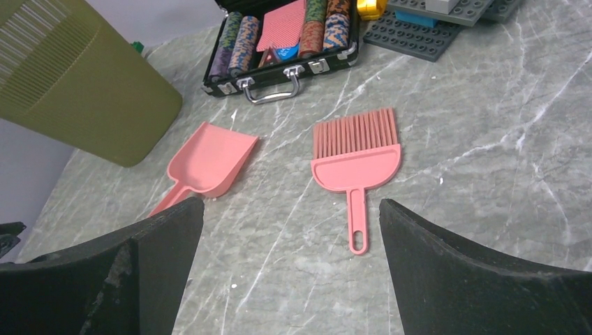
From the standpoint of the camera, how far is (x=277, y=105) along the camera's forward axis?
0.52 meters

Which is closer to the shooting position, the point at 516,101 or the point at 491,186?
the point at 491,186

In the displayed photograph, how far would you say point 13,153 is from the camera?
68.5 centimetres

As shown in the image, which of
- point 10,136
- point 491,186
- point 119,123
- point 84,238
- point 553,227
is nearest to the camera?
point 553,227

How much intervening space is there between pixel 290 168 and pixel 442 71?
0.818 feet

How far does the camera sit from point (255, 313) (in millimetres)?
371

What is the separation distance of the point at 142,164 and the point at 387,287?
51.7 centimetres

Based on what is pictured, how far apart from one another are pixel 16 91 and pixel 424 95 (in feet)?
1.87

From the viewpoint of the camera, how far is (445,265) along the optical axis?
8.0cm

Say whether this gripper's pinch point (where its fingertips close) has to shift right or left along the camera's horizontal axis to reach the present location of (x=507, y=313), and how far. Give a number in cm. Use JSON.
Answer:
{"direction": "right", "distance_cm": 4.4}

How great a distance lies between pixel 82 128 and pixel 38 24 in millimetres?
163

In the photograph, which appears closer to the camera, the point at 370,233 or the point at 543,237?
the point at 543,237

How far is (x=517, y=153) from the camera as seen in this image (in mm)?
326

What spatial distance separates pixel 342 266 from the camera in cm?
35.2

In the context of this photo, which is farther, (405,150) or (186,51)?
(186,51)

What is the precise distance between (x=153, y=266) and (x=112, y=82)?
0.52m

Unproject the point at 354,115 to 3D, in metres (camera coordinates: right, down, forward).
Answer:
(0.076, -0.073, 0.435)

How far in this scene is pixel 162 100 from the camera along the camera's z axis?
59.9cm

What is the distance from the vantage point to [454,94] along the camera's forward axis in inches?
15.28

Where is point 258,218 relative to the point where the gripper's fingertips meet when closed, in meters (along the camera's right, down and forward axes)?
(-0.055, 0.056, 0.281)

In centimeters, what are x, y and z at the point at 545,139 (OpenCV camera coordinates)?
(26.1, -2.9, 32.0)

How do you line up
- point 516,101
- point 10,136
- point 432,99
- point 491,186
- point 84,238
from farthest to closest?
1. point 10,136
2. point 84,238
3. point 432,99
4. point 516,101
5. point 491,186

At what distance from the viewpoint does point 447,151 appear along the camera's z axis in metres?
0.36

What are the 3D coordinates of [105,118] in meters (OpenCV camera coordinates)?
(-0.344, -0.083, 0.527)

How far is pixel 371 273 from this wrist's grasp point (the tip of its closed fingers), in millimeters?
227

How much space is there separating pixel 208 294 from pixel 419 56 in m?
0.45

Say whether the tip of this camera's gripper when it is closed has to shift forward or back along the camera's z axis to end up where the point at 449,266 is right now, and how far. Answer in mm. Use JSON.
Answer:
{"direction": "back", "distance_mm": 72}
